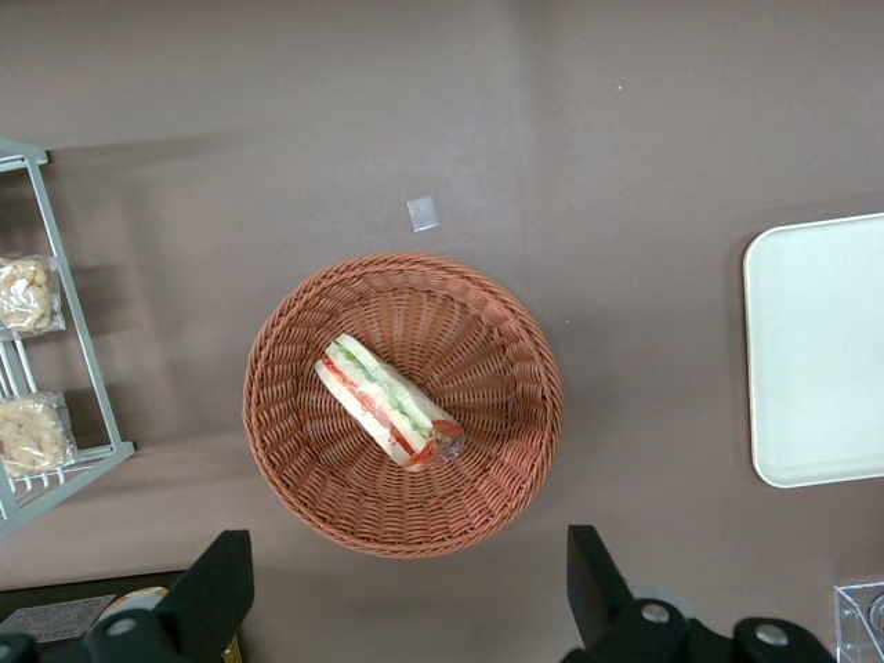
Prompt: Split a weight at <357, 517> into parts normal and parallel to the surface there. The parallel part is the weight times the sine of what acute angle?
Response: 61°

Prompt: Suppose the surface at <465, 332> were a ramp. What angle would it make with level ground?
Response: 3°

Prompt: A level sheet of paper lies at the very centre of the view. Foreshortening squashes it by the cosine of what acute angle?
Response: 9°

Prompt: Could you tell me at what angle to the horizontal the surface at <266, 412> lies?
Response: 59°

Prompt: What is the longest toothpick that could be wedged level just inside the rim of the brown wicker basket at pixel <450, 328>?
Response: 11 in

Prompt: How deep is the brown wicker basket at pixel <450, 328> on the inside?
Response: 2 in

